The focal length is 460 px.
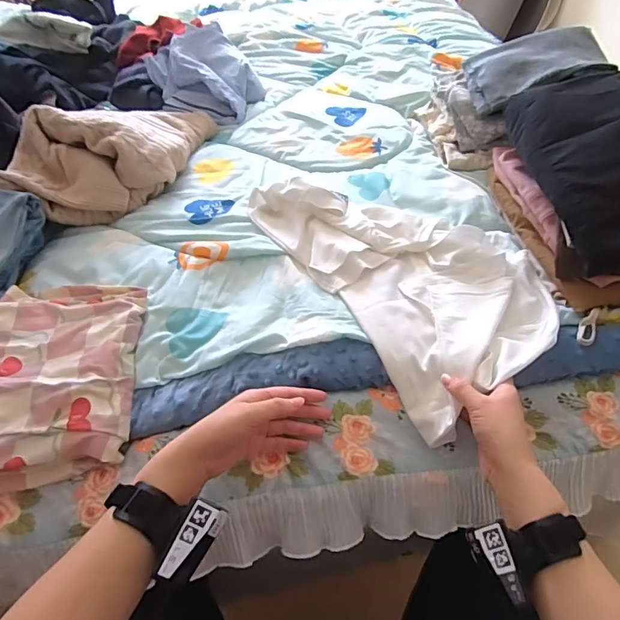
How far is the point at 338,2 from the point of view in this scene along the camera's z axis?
4.628 feet

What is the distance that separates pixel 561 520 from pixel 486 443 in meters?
0.09

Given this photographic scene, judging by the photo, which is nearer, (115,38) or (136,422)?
(136,422)

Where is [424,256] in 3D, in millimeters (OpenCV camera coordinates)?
(172, -80, 664)

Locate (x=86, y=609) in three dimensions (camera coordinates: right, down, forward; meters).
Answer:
(-0.168, 0.228, 0.364)

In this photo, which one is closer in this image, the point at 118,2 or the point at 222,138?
the point at 222,138

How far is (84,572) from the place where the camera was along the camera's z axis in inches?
14.68

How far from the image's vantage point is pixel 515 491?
0.41 meters

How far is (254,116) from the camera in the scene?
1044 mm

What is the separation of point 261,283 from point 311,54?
85.1cm

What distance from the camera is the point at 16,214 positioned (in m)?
0.69

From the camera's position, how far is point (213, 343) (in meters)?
0.59

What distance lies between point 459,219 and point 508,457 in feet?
1.32

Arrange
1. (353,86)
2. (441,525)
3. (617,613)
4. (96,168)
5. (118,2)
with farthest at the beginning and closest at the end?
1. (118,2)
2. (353,86)
3. (96,168)
4. (441,525)
5. (617,613)

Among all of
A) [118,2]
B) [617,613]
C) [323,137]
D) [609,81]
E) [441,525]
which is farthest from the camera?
[118,2]

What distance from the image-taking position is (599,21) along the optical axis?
1.83 m

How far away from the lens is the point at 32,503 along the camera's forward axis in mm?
530

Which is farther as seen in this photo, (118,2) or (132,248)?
(118,2)

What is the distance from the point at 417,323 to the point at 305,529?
0.27 meters

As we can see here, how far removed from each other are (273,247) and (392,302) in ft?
0.70

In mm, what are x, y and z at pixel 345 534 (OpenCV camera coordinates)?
(41, 250, 508)

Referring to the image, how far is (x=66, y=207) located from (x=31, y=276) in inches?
5.75

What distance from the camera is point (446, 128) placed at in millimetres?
847
